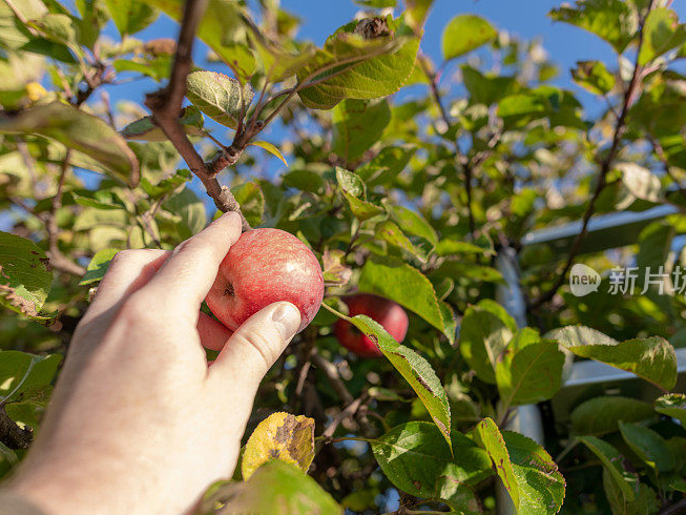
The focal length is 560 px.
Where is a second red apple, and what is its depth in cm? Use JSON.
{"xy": [376, 313], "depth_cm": 49.5}
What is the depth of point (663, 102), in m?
0.59
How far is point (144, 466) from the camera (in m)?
0.23
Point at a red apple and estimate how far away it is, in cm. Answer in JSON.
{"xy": [266, 277], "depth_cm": 33.2}
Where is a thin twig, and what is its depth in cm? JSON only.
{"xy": [458, 149], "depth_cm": 58.1}
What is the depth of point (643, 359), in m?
0.39
